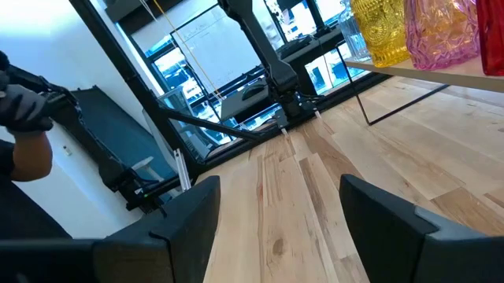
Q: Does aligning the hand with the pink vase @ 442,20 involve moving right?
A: yes
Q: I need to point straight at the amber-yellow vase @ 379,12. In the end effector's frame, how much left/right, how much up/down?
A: It's 13.8 centimetres to the right and 9.5 centimetres up in the gripper's frame.
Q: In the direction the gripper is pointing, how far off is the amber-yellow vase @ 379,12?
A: I'd say 25.0 centimetres.
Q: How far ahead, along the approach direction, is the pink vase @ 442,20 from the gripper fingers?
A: The pink vase @ 442,20 is 15.0 centimetres ahead.
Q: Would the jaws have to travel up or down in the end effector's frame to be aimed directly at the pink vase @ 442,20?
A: In gripper coordinates, pointing straight at the pink vase @ 442,20 requires the gripper to move up.
